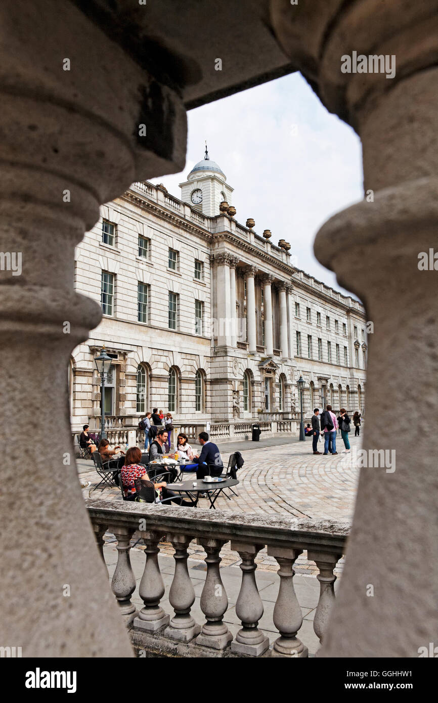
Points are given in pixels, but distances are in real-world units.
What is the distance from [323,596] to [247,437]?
2422 cm

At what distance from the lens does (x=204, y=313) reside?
31.5 metres

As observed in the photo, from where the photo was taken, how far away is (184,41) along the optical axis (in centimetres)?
152

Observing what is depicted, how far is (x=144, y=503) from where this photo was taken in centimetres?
352

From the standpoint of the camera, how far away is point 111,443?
18.2 meters

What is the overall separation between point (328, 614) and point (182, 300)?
89.0 feet

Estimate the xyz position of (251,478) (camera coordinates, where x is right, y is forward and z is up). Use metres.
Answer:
(0.90, 12.60, -3.55)

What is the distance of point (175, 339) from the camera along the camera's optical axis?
1104 inches

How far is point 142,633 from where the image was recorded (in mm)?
2877

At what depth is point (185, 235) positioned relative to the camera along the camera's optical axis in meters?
29.7

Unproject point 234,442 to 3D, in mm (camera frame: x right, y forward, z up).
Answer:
(880, 24953, -5016)

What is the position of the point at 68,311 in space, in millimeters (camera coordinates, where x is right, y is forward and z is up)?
(-390, 1166, 102)

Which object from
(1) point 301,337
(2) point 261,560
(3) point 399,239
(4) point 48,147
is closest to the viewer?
(3) point 399,239

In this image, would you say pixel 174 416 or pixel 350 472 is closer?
pixel 350 472

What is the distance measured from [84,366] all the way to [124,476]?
14473 millimetres

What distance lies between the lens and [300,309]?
45.1m

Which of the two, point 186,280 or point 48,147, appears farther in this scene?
point 186,280

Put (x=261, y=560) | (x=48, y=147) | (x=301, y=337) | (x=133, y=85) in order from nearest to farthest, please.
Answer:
(x=48, y=147) → (x=133, y=85) → (x=261, y=560) → (x=301, y=337)

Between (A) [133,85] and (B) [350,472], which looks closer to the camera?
(A) [133,85]

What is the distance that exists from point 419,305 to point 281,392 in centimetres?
3927

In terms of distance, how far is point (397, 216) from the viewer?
72cm

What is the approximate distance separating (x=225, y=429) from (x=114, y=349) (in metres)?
7.46
